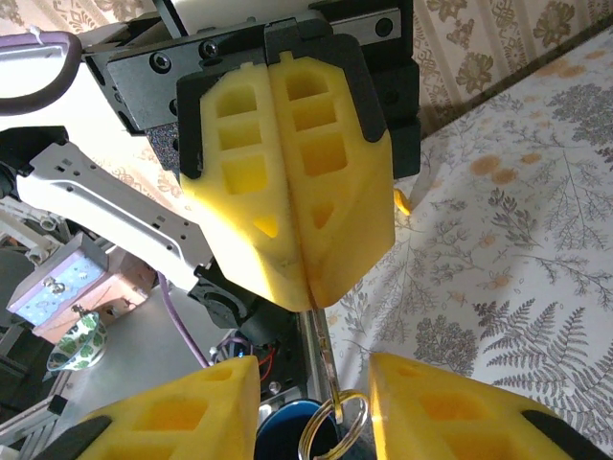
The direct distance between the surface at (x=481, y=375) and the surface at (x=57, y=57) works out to 39.9 centimetres.
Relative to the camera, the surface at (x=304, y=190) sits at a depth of 8.2 centimetres.
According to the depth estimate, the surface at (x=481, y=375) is 31.9 centimetres from the camera.
